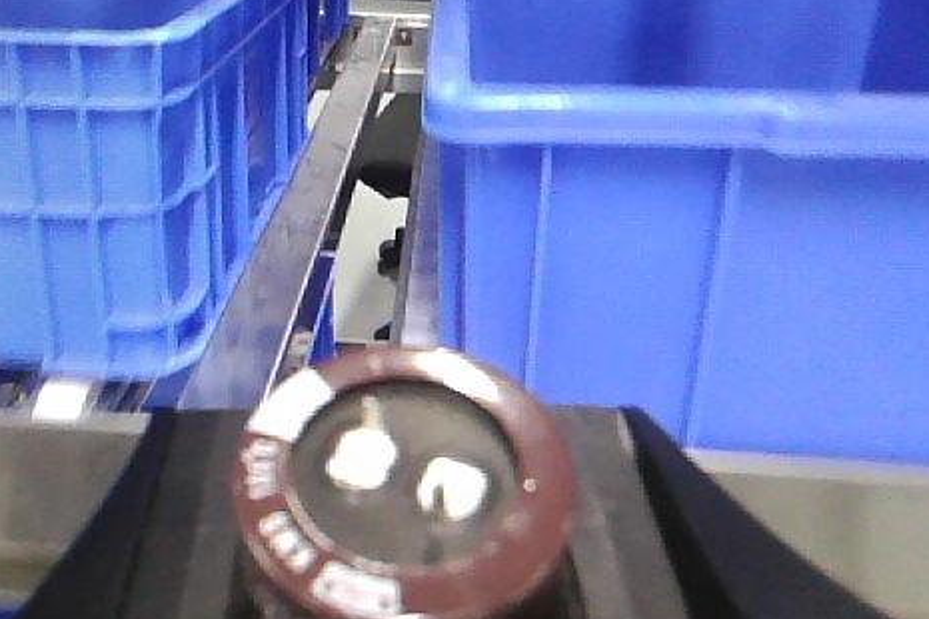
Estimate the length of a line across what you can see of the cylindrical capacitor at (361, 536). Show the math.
Physical size ≈ 2.7 cm
Opposite edges: (242, 536), (568, 536)
Apparent size = 568 − 242 = 326 px
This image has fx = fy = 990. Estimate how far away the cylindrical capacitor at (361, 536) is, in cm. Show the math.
Depth = focal length × physical size / apparent size = 990 × 2.7 / 326 = 8.2 cm
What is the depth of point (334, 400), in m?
0.094
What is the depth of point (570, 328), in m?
0.378
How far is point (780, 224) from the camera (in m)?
0.357
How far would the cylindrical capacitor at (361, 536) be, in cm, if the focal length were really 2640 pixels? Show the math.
Depth = focal length × physical size / apparent size = 2640 × 2.7 / 326 = 21.9 cm
